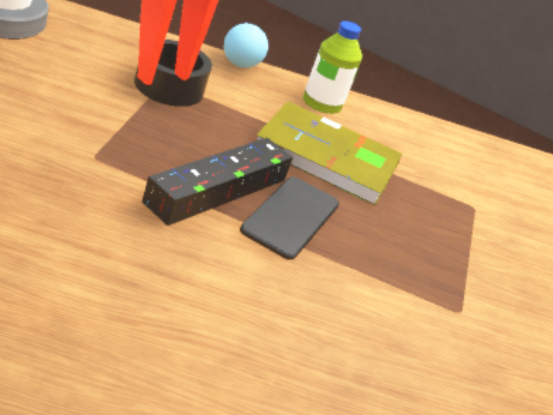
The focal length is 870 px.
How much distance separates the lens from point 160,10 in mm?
717

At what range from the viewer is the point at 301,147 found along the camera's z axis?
3.743 feet

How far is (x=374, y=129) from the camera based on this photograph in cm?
128.2

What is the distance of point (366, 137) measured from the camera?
1.21 meters

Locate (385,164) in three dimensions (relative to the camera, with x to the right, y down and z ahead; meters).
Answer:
(0.145, -0.058, 1.170)

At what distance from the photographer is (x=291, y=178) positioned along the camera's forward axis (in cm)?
109.7

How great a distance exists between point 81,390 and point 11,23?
608 mm

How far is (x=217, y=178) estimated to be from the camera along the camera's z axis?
996 millimetres

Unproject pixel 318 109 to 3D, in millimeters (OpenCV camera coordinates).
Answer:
(61, -144, 1274)

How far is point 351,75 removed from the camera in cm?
125.0

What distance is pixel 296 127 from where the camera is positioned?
117.8cm

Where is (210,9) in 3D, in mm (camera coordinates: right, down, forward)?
(-57, -172, 746)

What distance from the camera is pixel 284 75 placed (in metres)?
1.33
